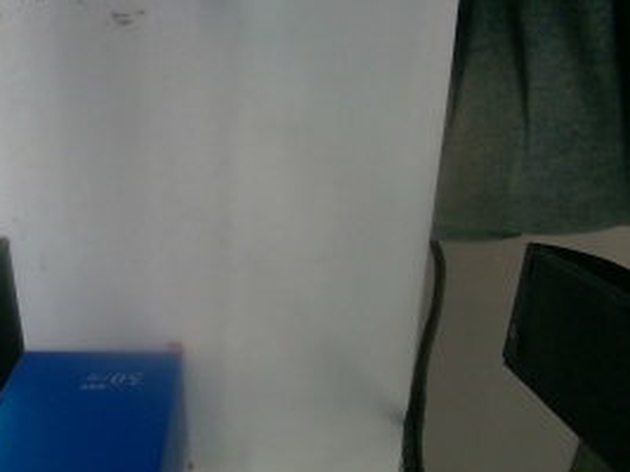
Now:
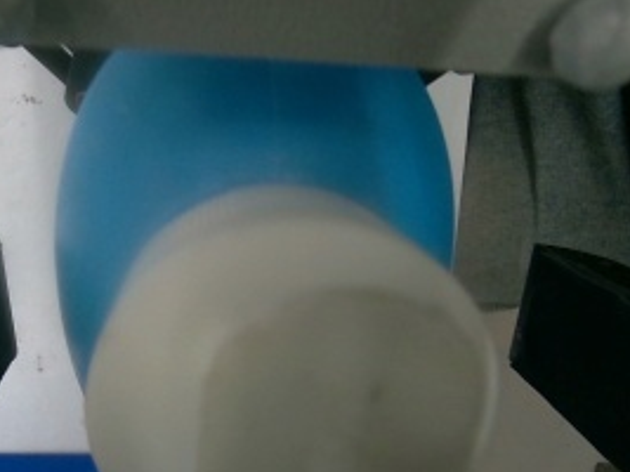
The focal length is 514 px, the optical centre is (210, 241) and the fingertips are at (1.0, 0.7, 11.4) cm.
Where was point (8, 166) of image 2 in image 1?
[11, 63]
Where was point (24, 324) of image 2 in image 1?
[27, 226]
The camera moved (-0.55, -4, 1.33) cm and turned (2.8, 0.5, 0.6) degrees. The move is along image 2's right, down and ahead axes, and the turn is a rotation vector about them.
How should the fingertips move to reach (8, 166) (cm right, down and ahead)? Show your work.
Same point in image 1: (11, 63)
Lens distortion: small
Without the rotation = (11, 63) rotated by (-2.8, -0.5, -0.6) degrees = (7, 92)
Shift in y = 92 - 166 = -74 px
Pixels from centre = 92 - 241 = -149 px
Depth = (focal length * move down - pixels from centre * move ahead) / shift = (514 * (-4) - (-149) * 1.33) / (-74) = (-2056 - (-198.17)) / (-74) = -1857.83 / (-74) = 25.1 cm
Right of the camera = (x - centre x) * depth / focal length = (8 - 210) * 25.1 / 514 = -9.9 cm
Down from the camera = (y - centre y) * depth / focal length = (166 - 241) * 25.1 / 514 = -3.7 cm
Offset = (right, down, depth) - fingertips = (-9.9, -3.7, 25.1) - (1.0, 0.7, 11.4) = (-10.9, -4.4, 13.7) cm
Between the fingers? no
